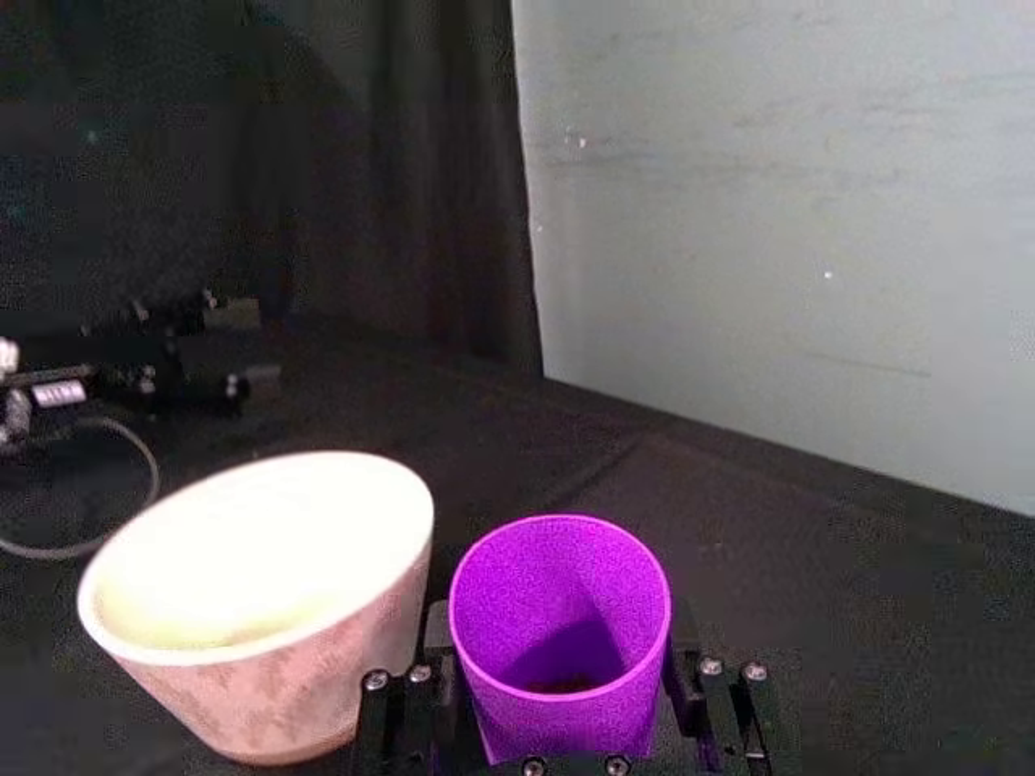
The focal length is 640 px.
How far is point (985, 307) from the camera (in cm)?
57.1
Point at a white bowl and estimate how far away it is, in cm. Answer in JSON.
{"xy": [259, 687], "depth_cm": 20.4}
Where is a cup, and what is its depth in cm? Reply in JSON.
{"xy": [558, 623], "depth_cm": 17.3}
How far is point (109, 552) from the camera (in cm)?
25.2
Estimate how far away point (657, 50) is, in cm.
70.4
